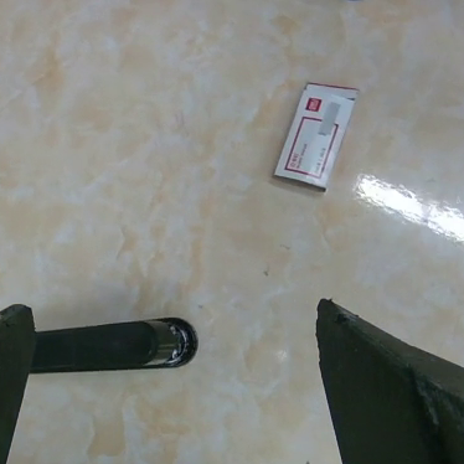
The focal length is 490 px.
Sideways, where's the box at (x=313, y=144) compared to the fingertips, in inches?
4.0in right.
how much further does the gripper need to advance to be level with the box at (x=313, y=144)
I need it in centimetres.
~20.4cm.
